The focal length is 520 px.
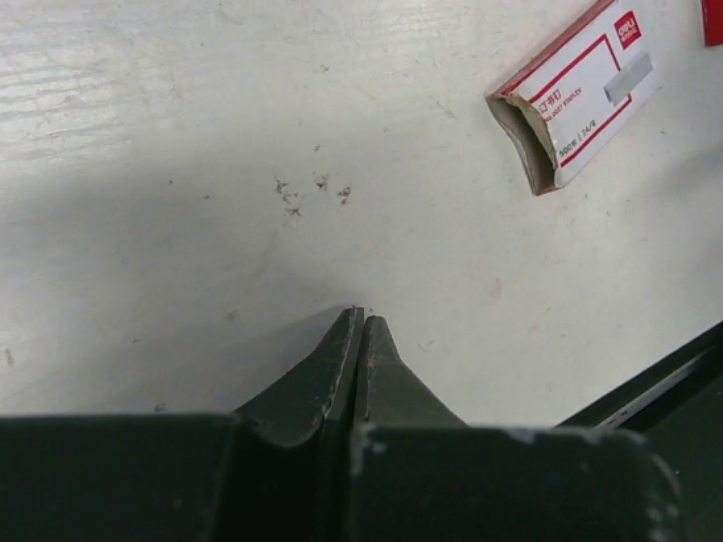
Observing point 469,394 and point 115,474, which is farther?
point 469,394

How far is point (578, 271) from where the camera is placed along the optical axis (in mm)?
198

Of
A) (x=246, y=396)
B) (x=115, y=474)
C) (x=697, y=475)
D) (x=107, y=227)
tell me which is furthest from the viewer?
(x=697, y=475)

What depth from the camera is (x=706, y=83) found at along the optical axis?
8.54 inches

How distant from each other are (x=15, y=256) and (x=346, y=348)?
0.075 meters

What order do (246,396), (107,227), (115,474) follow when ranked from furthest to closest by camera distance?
1. (246,396)
2. (107,227)
3. (115,474)

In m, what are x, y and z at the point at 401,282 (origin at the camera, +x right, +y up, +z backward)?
(0.013, -0.004, -0.162)

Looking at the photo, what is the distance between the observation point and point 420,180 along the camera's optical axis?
15.9cm

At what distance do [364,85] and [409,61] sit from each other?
0.017 metres

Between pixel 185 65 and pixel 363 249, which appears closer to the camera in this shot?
pixel 185 65

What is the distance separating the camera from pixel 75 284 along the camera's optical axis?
12.1 cm

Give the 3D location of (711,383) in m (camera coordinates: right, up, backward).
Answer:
(0.181, -0.058, -0.259)

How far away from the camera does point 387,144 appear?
152mm

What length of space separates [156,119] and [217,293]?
0.147ft

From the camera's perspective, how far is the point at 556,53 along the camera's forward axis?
0.544 feet

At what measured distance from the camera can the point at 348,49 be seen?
142 mm

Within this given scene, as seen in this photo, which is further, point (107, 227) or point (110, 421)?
point (107, 227)

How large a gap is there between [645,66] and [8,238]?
20.3 centimetres

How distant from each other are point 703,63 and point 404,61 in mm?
151

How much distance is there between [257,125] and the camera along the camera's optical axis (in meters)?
0.134

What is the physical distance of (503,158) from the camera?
17.2 cm

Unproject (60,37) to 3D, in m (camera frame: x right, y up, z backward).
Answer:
(-0.065, 0.050, -0.112)

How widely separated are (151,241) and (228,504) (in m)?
0.102
